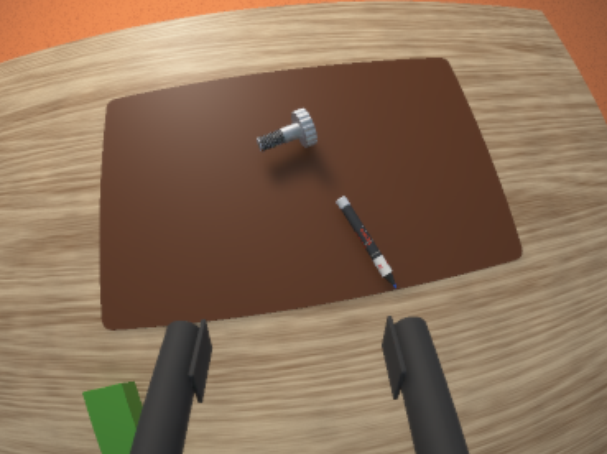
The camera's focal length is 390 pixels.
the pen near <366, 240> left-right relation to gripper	right
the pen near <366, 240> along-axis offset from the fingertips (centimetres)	19.8
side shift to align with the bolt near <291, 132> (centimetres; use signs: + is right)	-0.1
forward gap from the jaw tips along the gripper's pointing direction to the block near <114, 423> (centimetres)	5.5
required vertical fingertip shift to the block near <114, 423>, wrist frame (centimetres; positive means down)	19.0
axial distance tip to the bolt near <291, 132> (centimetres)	26.7
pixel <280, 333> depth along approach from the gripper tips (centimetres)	14.3
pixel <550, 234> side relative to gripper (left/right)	right
